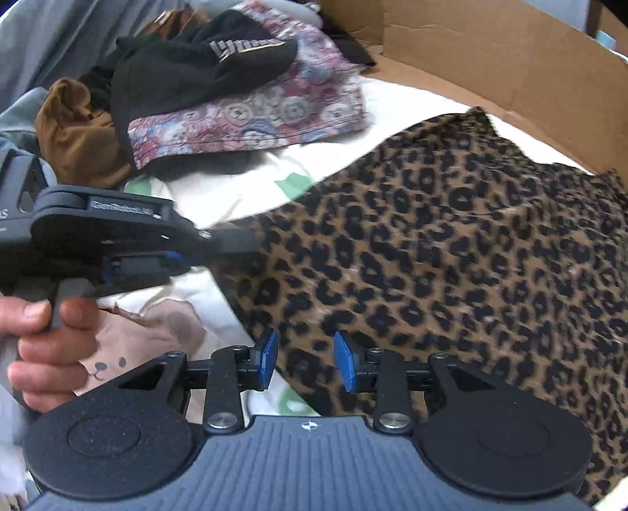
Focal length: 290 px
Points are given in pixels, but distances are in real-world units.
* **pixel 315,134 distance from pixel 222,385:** 318 mm.
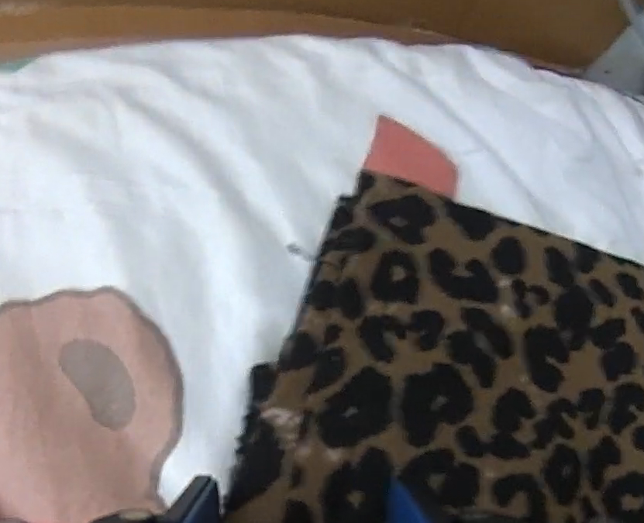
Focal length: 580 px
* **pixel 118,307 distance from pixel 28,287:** 37 mm.
